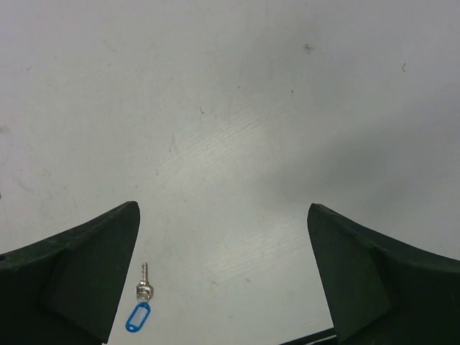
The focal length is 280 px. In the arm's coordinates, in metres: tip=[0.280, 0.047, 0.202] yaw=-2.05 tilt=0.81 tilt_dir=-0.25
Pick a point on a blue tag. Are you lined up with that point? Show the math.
Blue tag: at (141, 312)
Where the gripper would land if lowered vertically: (263, 172)
Offset right in the picture ≈ -0.170 m
Offset up in the picture ≈ -0.206 m
Picture right, in the arm's axes = (cos(yaw), sin(yaw)) = (cos(-2.05), sin(-2.05)) = (-0.461, -0.887)
Picture up, in the arm's axes = (-sin(yaw), cos(yaw)) = (0.887, -0.461)
Move = offset right × picture right + offset up × picture up = -0.170 × (-0.461, -0.887) + (-0.206) × (0.887, -0.461) = (-0.104, 0.246) m
Goal = tip + move = (0.280, 0.047) + (-0.104, 0.246) = (0.176, 0.293) m
Distance to move = √((-0.104)² + 0.246²) = 0.267 m
Lined up (within 0.02 m)? 0.267 ≥ 0.02, so no
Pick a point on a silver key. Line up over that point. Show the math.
Silver key: at (144, 290)
Where the gripper would land if lowered vertically: (263, 172)
Offset right in the picture ≈ -0.163 m
Offset up in the picture ≈ -0.172 m
Picture right, in the arm's axes = (cos(yaw), sin(yaw)) = (cos(-2.05), sin(-2.05)) = (-0.461, -0.887)
Picture up, in the arm's axes = (-sin(yaw), cos(yaw)) = (0.887, -0.461)
Move = offset right × picture right + offset up × picture up = -0.163 × (-0.461, -0.887) + (-0.172) × (0.887, -0.461) = (-0.077, 0.224) m
Goal = tip + move = (0.280, 0.047) + (-0.077, 0.224) = (0.203, 0.271) m
Distance to move = √((-0.077)² + 0.224²) = 0.237 m
Lined up already (within 0.02 m)? 0.237 ≥ 0.02, so no
